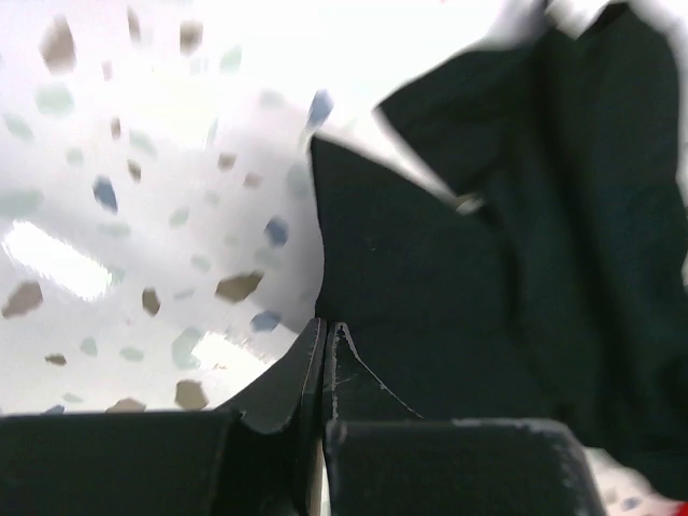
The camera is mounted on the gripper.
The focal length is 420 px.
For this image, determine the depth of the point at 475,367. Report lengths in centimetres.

27.9 cm from the camera.

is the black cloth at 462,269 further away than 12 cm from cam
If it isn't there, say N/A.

yes

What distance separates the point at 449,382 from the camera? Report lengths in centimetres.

Estimated at 27.2 cm.

